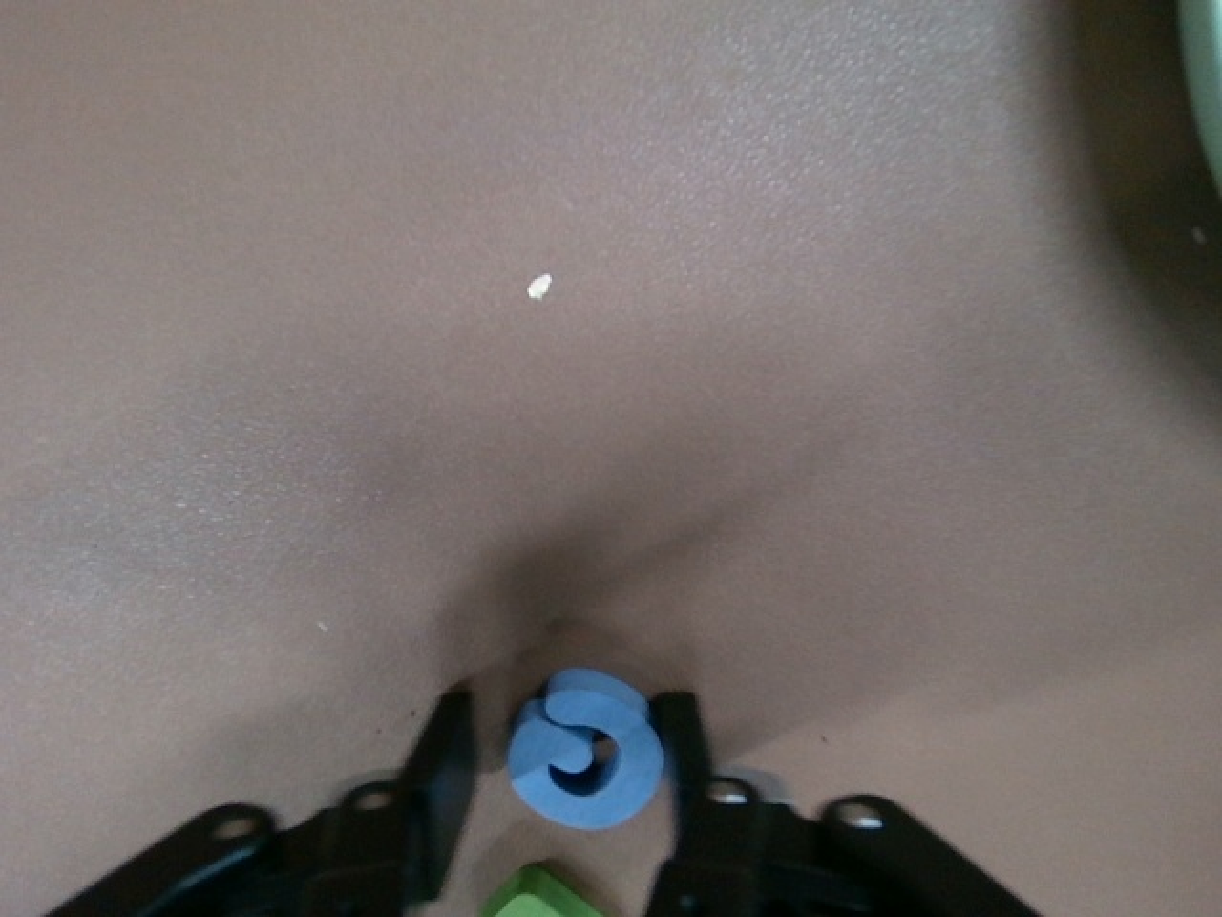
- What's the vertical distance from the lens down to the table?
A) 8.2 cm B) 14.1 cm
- B
